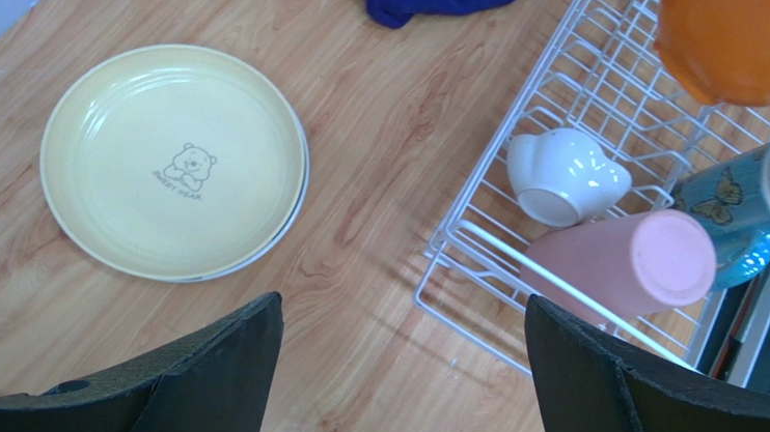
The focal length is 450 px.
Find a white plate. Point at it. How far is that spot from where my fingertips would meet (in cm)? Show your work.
Where the fingertips would meet: pixel (403, 307), depth ~ 14.9 cm
White plate: pixel (173, 154), depth ~ 38.2 cm
Ahead = object depth - fingertip depth = 38.2 - 14.9 = 23.3 cm
Right of the fingertips ~ -19.8 cm
Down from the fingertips ~ -10.2 cm
Total distance = sqrt(ahead**2 + right**2 + down**2) = sqrt(23.3**2 + (-19.8)**2 + (-10.2)**2) = 32.2 cm
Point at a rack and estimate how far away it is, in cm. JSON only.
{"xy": [600, 89], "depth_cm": 47.7}
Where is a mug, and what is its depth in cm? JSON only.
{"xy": [763, 200], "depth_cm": 31.6}
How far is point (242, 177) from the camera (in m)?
0.390
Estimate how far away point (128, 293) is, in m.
0.371
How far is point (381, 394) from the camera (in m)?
0.395
